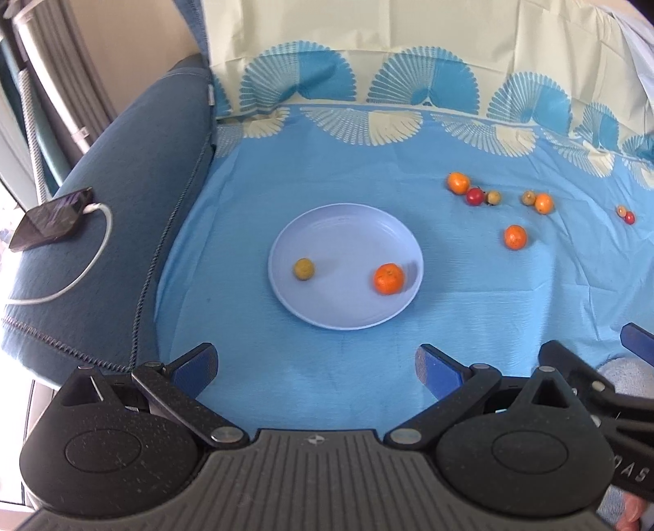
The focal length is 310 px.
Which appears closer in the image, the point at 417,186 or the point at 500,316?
the point at 500,316

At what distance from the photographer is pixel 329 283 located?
0.388 meters

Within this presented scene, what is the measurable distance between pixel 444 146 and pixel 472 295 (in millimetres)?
332

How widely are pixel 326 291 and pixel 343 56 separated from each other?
49.8cm

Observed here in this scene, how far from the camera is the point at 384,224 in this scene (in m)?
0.417

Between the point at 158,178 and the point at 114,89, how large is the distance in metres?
0.706

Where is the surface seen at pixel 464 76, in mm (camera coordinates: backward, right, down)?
(-526, 328, -445)

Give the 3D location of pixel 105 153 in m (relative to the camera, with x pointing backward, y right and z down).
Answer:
(-0.355, -0.329, -0.184)

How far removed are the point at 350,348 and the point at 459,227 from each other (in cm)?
25.1

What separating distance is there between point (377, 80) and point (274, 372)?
0.604m

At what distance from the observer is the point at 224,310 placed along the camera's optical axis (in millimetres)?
379

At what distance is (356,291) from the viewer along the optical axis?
1.237 ft

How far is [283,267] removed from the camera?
392mm

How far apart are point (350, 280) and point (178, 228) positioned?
0.925 ft

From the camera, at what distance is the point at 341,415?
301 millimetres

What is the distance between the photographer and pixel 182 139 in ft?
1.514

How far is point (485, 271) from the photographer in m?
0.382

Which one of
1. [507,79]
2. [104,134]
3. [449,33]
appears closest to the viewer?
[104,134]

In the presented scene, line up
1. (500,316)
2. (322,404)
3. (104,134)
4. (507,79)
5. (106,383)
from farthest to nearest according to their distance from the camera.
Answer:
(507,79) > (104,134) > (500,316) > (322,404) > (106,383)

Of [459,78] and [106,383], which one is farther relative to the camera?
[459,78]

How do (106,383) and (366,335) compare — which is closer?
(106,383)

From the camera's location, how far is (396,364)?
32.6cm

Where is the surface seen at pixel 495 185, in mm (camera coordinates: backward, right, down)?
(-468, 318, -159)
